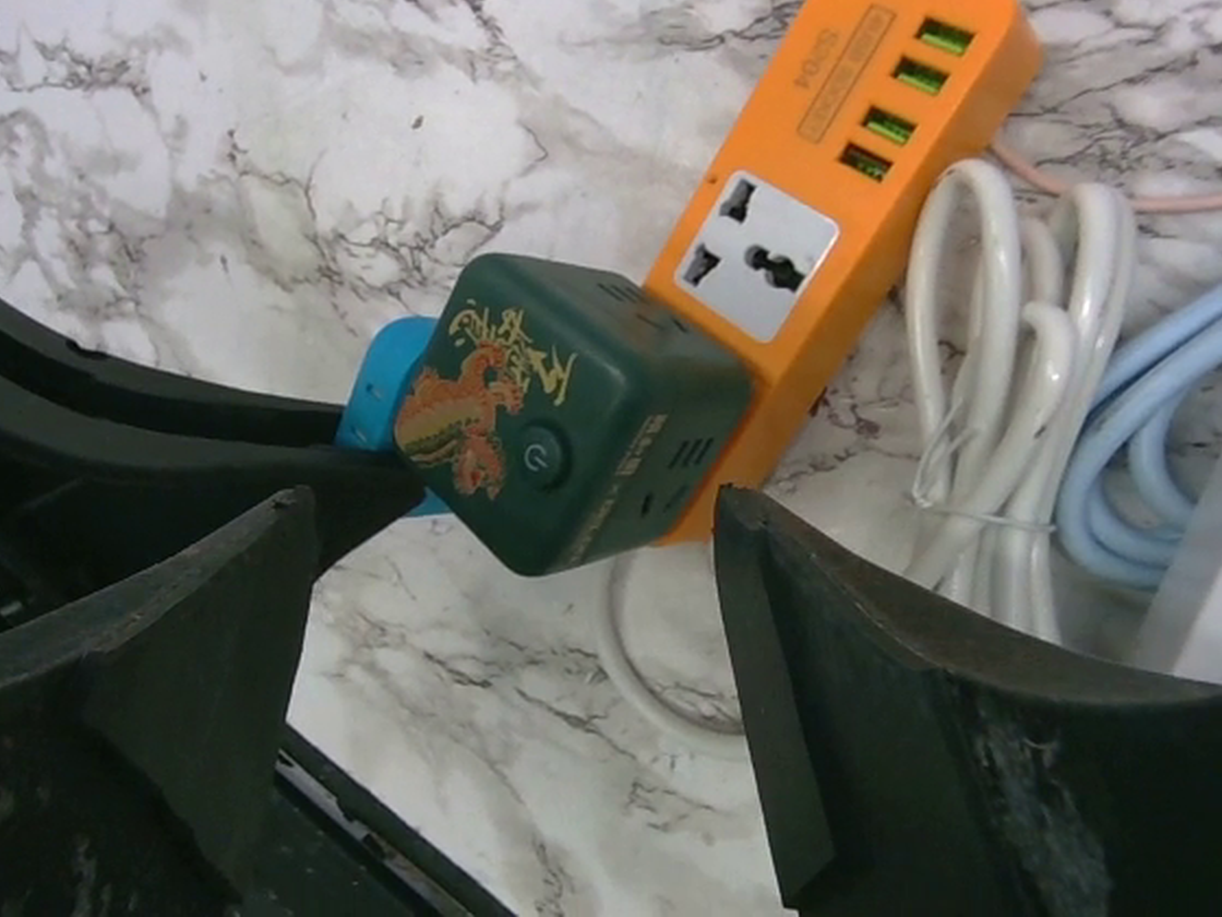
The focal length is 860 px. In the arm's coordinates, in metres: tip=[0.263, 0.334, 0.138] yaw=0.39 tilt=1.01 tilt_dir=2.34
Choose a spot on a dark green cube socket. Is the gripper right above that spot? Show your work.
Dark green cube socket: pixel (568, 415)
Where the gripper would land: (601, 497)
Error right in the image ≈ -0.004 m
Error up in the image ≈ 0.017 m
Image right, in the arm's axes = (cos(yaw), sin(yaw)) = (cos(0.39), sin(0.39)) = (0.925, 0.380)
Image up, in the arm's axes = (-sin(yaw), cos(yaw)) = (-0.380, 0.925)
Move = error right · image right + error up · image up = -0.004 · (0.925, 0.380) + 0.017 · (-0.380, 0.925) = (-0.010, 0.014) m
Target = tip + move = (0.263, 0.334) + (-0.010, 0.014) = (0.253, 0.348) m
Length of the move = √((-0.010)² + 0.014²) = 0.017 m
Lined up (within 0.02 m)? 0.017 < 0.02, so yes
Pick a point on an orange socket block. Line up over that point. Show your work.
Orange socket block: pixel (906, 55)
Where the gripper would land: (601, 497)
Error right in the image ≈ 0.056 m
Error up in the image ≈ 0.096 m
Image right, in the arm's axes = (cos(yaw), sin(yaw)) = (cos(0.39), sin(0.39)) = (0.925, 0.380)
Image up, in the arm's axes = (-sin(yaw), cos(yaw)) = (-0.380, 0.925)
Move = error right · image right + error up · image up = 0.056 · (0.925, 0.380) + 0.096 · (-0.380, 0.925) = (0.015, 0.110) m
Target = tip + move = (0.263, 0.334) + (0.015, 0.110) = (0.278, 0.444) m
Length of the move = √(0.015² + 0.110²) = 0.111 m
Lined up to begin with (within 0.02 m)? 0.111 ≥ 0.02, so no
